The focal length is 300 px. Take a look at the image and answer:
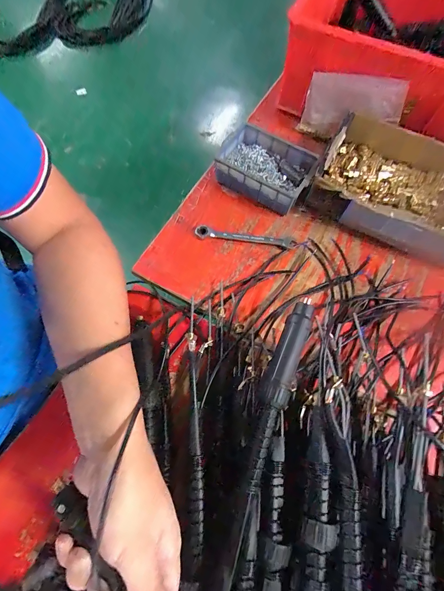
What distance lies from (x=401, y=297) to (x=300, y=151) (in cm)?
26.9

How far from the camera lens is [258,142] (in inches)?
19.69

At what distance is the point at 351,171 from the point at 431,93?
14.6 cm

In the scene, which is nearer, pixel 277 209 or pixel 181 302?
pixel 181 302

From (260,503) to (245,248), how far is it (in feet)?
1.054

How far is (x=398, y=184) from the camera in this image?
19.48 inches

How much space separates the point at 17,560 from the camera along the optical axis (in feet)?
0.944

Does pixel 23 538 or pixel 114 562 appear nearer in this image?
pixel 114 562

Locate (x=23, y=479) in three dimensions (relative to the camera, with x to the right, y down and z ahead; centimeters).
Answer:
(-22.2, 20.5, 32.7)

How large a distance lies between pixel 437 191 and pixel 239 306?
0.381 m

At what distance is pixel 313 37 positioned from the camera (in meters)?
0.476

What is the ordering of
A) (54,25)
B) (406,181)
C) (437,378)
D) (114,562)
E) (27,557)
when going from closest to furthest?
(114,562)
(27,557)
(437,378)
(406,181)
(54,25)

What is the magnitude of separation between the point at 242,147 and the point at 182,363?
1.207 feet

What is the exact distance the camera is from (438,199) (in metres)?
0.479

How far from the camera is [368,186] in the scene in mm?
490

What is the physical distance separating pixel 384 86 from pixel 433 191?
18.5 centimetres

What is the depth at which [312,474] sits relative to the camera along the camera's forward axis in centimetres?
26.8

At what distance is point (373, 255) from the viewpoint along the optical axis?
45.2 centimetres

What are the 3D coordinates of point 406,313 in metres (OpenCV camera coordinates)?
(0.255, 0.025, 0.412)

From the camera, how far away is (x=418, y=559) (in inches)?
10.56

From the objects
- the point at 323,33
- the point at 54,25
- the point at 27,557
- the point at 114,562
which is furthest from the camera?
the point at 54,25

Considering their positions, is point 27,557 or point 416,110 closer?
point 27,557

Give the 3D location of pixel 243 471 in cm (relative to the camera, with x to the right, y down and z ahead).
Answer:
(2.3, 18.8, 31.4)
